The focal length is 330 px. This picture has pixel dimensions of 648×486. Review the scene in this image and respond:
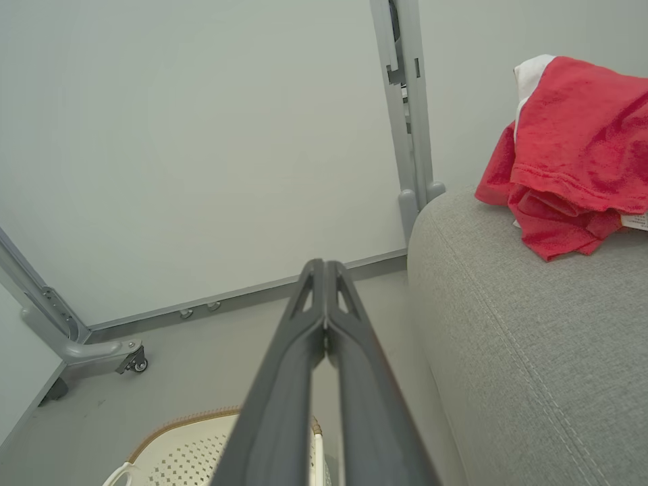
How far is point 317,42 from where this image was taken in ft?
2.00

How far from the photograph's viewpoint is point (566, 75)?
0.987 feet

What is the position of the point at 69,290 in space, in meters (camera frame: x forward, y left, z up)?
(0.849, 0.682, -0.128)

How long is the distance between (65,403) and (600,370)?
106.5cm

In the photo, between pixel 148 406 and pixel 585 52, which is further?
pixel 148 406

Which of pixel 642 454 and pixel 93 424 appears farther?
pixel 93 424

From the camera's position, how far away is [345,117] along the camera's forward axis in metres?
0.68

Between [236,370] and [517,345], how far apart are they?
0.63 meters

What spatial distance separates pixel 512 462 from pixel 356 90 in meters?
0.63

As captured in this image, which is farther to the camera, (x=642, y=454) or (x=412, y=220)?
(x=412, y=220)

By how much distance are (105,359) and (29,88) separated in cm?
63.2

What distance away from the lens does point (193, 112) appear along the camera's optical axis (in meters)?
0.65

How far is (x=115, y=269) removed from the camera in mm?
827

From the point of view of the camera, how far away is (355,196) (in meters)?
0.77

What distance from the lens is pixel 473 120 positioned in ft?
2.28

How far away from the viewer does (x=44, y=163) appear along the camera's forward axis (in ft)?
2.23

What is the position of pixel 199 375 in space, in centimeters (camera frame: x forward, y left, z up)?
(76.1, 29.1, -31.2)
